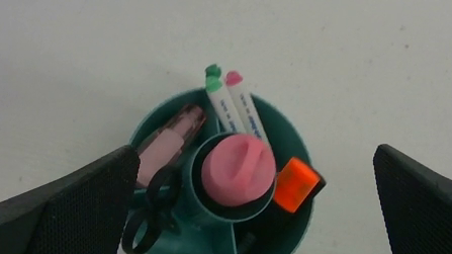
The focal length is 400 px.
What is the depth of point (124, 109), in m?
0.374
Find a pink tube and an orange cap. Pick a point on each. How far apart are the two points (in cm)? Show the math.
Pink tube: at (237, 168), depth ≈ 23.0 cm
Orange cap: at (295, 184), depth ≈ 28.9 cm
Offset across the image ≈ 4.3 cm
Depth offset = 28.9 - 23.0 = 5.9 cm
Straight-line distance = sqrt(offset across the image^2 + depth offset^2) = sqrt(4.3^2 + 5.9^2) = 7.3 cm
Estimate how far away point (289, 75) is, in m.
0.454
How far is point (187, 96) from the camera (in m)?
0.305
